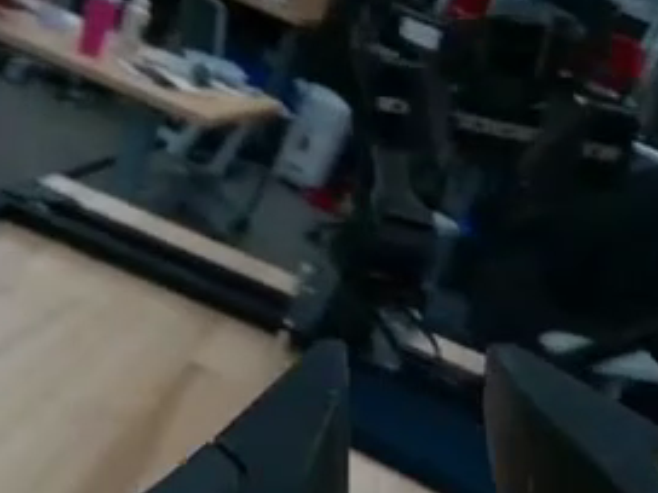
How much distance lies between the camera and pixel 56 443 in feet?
1.66

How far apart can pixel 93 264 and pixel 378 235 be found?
28.8 cm

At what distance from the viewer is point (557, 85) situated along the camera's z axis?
563 millimetres

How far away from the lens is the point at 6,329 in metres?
0.61

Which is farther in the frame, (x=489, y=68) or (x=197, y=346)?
(x=197, y=346)

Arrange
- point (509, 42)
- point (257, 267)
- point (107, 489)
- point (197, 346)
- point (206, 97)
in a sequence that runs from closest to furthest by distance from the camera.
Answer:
1. point (107, 489)
2. point (509, 42)
3. point (197, 346)
4. point (257, 267)
5. point (206, 97)

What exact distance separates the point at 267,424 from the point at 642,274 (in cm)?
173.5

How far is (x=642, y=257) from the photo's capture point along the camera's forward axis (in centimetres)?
167.4

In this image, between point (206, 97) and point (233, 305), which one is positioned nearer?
point (233, 305)

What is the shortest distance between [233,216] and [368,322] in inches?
110.16

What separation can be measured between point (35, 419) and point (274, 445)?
49.5 centimetres

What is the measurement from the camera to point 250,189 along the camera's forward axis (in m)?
3.71

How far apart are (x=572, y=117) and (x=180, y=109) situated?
1.63m

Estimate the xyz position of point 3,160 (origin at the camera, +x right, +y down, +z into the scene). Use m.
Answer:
(-1.314, -0.348, 3.192)

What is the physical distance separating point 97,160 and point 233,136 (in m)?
0.62

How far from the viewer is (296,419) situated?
80 mm

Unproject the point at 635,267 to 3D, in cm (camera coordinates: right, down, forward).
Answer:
(66.7, 4.5, 168.7)

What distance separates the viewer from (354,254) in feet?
2.44

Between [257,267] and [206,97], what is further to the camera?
[206,97]

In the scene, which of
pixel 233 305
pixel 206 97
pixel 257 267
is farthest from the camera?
pixel 206 97

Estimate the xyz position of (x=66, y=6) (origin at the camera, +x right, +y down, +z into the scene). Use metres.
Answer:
(-0.828, -0.761, 2.489)

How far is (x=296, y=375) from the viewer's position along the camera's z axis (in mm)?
93

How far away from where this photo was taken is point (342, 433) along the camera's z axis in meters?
0.09
